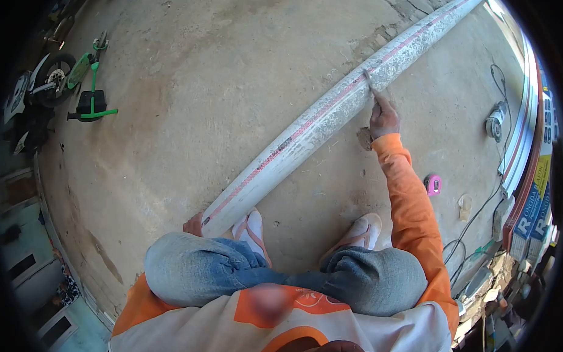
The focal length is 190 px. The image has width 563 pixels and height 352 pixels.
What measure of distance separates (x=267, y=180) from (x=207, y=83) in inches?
14.49

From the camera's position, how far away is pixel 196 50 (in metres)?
0.492

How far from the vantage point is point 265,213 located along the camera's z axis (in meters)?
0.546

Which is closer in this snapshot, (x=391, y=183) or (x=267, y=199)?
(x=391, y=183)

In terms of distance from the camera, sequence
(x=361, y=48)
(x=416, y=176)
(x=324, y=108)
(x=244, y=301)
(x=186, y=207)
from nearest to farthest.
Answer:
(x=244, y=301)
(x=416, y=176)
(x=324, y=108)
(x=361, y=48)
(x=186, y=207)

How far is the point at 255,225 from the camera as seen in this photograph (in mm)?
521

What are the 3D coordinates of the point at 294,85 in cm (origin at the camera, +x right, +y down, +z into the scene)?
(3.6, -25.2, 47.8)

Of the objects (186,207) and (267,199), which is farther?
(186,207)

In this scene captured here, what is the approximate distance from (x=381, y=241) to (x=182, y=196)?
69.0 cm

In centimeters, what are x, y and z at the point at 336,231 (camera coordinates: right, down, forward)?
(16.5, 16.5, 52.5)

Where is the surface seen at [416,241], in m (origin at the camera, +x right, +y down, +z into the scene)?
(0.233, 0.111, 0.245)

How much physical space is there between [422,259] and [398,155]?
0.204 m

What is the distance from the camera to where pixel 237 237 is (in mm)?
542

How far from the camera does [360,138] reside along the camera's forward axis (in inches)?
18.59

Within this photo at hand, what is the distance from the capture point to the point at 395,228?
0.303 m

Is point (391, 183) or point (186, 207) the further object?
point (186, 207)

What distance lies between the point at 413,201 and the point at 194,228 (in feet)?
1.826

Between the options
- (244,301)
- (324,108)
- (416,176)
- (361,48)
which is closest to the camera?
(244,301)

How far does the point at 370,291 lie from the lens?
6.23 inches

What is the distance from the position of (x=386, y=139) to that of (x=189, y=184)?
0.584 metres

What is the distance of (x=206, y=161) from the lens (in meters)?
0.550

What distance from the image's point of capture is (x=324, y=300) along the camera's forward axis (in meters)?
0.194

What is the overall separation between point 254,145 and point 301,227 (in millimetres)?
277
